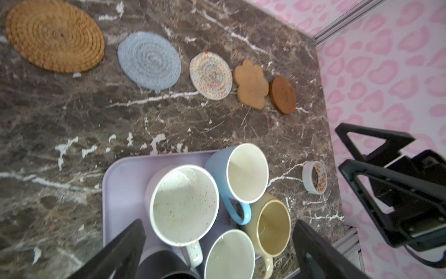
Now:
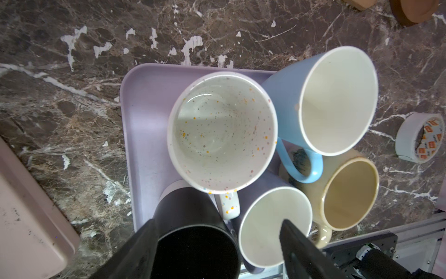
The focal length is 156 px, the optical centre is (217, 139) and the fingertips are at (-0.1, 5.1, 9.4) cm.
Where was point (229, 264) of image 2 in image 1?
out of view
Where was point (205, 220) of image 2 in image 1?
[177, 269]
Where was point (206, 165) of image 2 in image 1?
[173, 226]
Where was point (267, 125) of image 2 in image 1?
[212, 190]
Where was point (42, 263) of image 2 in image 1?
out of view
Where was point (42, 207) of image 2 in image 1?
out of view
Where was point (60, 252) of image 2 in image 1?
out of view
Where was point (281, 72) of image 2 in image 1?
[216, 155]
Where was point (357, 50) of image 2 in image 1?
[249, 144]
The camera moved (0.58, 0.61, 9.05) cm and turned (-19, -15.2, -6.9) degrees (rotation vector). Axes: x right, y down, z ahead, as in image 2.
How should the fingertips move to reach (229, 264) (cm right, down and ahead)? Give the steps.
In image 1: out of view, so can't triangulate
Estimated depth ≈ 14.8 cm
Right of the camera ≈ 1.1 cm
Down from the camera ≈ 11.1 cm
Offset = (right, down, depth) - fingertips = (1.1, 11.1, 14.8) - (-0.1, 5.1, 9.4) = (1.2, 6.0, 5.4) cm
Between the fingers? no
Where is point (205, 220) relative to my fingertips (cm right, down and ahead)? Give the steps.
In image 1: (177, 269)
Lens distortion: small, but non-square pixels can throw off triangulation
Estimated depth ≈ 12.9 cm
Right of the camera ≈ -1.0 cm
Down from the camera ≈ 6.2 cm
Offset = (right, down, depth) - fingertips = (-1.0, 6.2, 12.9) - (-0.1, 5.1, 9.4) = (-0.9, 1.1, 3.5) cm
Between the fingers? no
